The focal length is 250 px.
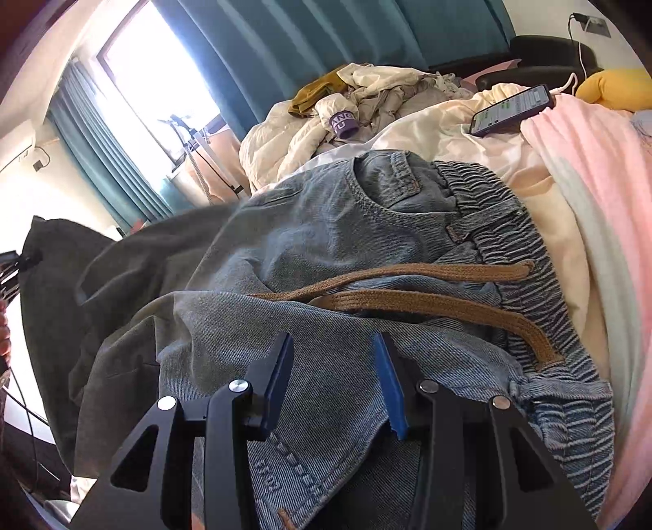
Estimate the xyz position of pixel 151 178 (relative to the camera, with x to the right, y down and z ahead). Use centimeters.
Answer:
(-121.2, -64.5, 127.4)

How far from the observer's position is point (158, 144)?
51.17 inches

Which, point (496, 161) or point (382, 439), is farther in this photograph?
point (496, 161)

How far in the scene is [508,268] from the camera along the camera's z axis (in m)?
0.116

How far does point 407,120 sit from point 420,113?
0.031 meters

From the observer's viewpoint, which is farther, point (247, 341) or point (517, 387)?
point (247, 341)

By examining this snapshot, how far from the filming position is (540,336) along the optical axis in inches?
3.79

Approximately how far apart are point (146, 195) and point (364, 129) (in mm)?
1573

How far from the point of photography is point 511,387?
8.8cm

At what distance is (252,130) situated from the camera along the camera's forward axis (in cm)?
93.8

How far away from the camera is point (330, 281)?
15.4 centimetres

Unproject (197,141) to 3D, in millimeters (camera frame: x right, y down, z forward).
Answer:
(-652, -643, 964)

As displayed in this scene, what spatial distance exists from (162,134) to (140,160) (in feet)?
0.832

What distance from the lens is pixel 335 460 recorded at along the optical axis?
0.091m

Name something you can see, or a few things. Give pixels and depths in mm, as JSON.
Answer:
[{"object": "faded blue denim jeans", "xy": [326, 245], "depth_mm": 205}, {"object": "black smartphone", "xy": [514, 108], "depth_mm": 209}, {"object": "brown woven drawstring", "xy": [428, 302], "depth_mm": 123}]

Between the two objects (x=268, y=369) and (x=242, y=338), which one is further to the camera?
(x=242, y=338)

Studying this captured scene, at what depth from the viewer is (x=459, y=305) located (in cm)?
11.7

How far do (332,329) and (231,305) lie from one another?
0.256 feet
